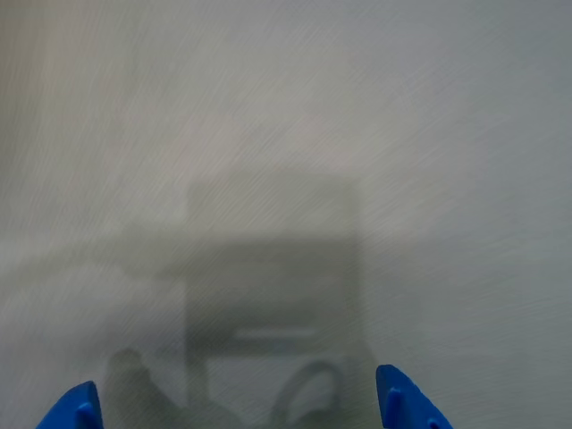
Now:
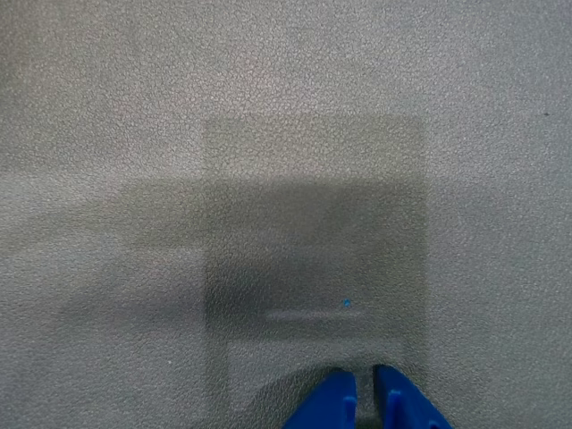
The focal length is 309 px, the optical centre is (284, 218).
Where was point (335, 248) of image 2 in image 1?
[290, 283]
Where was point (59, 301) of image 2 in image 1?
[66, 326]
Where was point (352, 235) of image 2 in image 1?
[303, 273]
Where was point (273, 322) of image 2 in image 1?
[239, 344]
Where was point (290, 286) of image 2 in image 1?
[254, 314]
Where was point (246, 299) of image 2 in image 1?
[218, 325]
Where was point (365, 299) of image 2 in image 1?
[313, 325]
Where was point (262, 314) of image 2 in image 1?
[231, 337]
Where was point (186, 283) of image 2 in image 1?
[170, 312]
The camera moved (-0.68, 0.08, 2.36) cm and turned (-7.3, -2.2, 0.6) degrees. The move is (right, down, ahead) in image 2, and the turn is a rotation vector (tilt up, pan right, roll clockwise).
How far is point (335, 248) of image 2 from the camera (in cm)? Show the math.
Match in image 1: (290, 283)
Lens distortion: small
With the camera's turn undone = (290, 283) rotated by (7.3, 2.2, -0.6) degrees = (302, 243)
Parallax in x = 302 - 335 = -33 px
Pixels from centre = 302 - 284 = 18 px
Depth = (focal length · move right - pixels from centre · move ahead) / parallax = (309 · (-0.68) - 18 · 2.36) / (-33) = (-210.12 - 42.48) / (-33) = -252.6 / (-33) = 7.7 cm
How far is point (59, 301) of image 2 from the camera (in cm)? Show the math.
Match in image 1: (66, 326)
Lens distortion: small
With the camera's turn undone = (66, 326) rotated by (7.3, 2.2, -0.6) degrees = (91, 283)
Parallax in x = 91 - 59 = 32 px
Pixels from centre = 91 - 284 = -193 px
Depth = (focal length · move right - pixels from centre · move ahead) / parallax = (309 · (-0.68) - (-193) · 2.36) / 32 = (-210.12 - (-455.48)) / 32 = 245.36 / 32 = 7.7 cm
